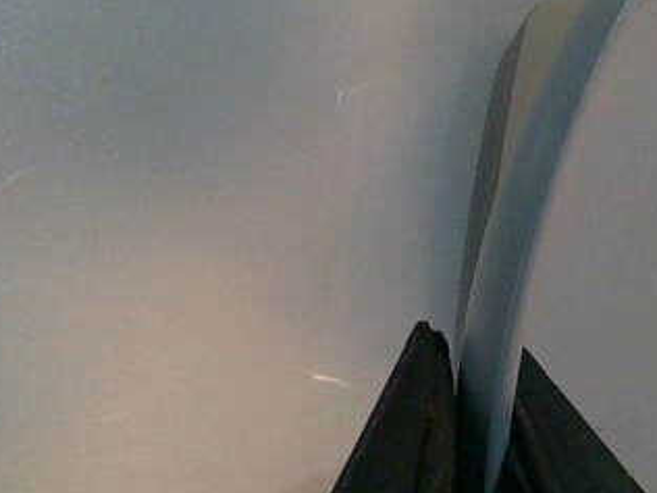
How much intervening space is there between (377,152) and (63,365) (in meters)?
0.18

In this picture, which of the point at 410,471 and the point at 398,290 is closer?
the point at 410,471

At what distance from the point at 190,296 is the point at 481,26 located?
223 millimetres

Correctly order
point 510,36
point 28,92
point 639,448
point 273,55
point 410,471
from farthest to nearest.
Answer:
point 510,36, point 273,55, point 28,92, point 639,448, point 410,471

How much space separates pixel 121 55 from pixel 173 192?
0.208ft

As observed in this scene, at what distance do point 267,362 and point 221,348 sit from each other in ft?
0.08

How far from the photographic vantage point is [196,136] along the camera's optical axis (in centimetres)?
37.5

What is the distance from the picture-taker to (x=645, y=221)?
12.1cm

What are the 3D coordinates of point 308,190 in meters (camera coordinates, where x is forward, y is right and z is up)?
(0.399, -0.009, 0.027)

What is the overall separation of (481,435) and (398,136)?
351mm

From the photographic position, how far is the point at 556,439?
3.13 inches

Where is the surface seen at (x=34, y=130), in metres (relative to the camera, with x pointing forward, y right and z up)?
(0.341, -0.119, 0.048)

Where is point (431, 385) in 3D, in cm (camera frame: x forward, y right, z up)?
(8.6, 1.1, -1.4)

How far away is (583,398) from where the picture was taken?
0.393ft

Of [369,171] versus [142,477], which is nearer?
[142,477]

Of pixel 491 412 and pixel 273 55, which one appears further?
pixel 273 55

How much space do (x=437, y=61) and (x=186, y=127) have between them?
0.15 m

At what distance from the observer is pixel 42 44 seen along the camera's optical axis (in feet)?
1.13

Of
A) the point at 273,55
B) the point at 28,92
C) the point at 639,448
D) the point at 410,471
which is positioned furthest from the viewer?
the point at 273,55

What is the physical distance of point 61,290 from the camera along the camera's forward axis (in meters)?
0.34

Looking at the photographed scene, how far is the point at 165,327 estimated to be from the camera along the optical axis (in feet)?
1.19

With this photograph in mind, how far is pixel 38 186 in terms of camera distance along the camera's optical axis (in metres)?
0.34

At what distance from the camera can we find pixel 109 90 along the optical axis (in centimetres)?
35.7
